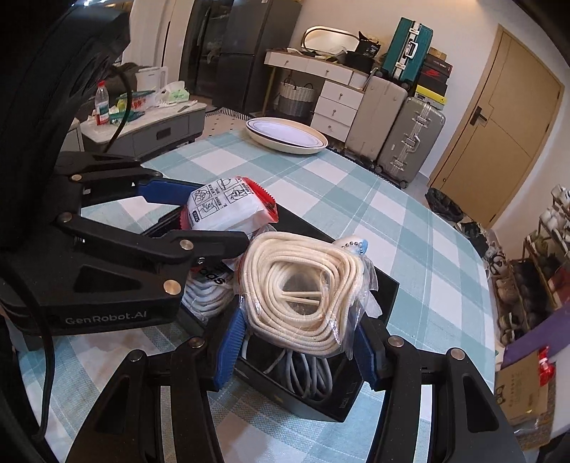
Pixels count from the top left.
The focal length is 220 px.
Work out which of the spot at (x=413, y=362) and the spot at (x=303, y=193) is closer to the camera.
That's the spot at (x=413, y=362).
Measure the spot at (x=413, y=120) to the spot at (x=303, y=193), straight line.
I get 1511mm.
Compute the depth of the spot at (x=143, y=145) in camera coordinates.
Looks like 668mm.
